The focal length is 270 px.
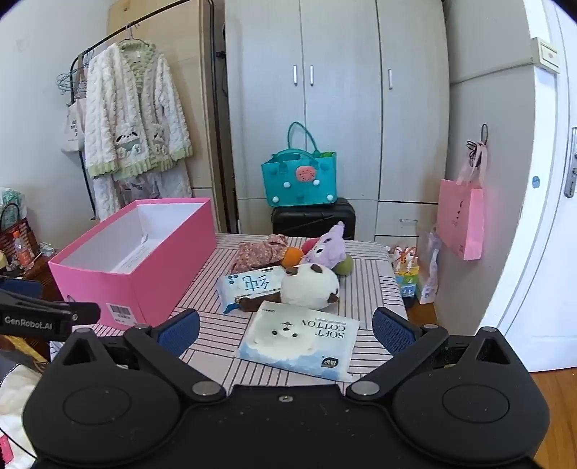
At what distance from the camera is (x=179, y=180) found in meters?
1.361

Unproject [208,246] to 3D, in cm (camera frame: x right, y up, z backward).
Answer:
(-15.7, 0.8, -53.7)

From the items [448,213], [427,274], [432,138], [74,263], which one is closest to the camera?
[74,263]

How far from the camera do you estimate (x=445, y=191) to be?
98.0cm

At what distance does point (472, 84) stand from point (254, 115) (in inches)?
39.41

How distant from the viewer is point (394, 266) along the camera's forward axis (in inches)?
50.71

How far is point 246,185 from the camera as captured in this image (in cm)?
130.2

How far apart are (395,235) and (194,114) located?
124.1 cm

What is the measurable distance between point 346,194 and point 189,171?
2.837 ft

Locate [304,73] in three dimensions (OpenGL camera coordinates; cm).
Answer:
(8.7, 79.1, -101.3)

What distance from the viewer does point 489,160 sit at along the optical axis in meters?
0.719

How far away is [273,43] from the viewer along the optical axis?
0.953m

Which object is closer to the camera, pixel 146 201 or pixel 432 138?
pixel 146 201

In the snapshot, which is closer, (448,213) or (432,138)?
(448,213)

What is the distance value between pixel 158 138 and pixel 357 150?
3.105 ft

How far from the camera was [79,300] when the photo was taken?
0.335m

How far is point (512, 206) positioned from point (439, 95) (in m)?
0.698

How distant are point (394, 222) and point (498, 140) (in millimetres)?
727

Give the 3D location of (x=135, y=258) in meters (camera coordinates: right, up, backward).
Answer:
(-0.336, -0.016, -0.537)

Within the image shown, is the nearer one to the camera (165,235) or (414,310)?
(165,235)

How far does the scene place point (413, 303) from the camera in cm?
133.7

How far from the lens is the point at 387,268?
0.491 meters

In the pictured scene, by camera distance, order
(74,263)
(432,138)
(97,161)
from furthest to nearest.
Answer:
(432,138) > (97,161) > (74,263)
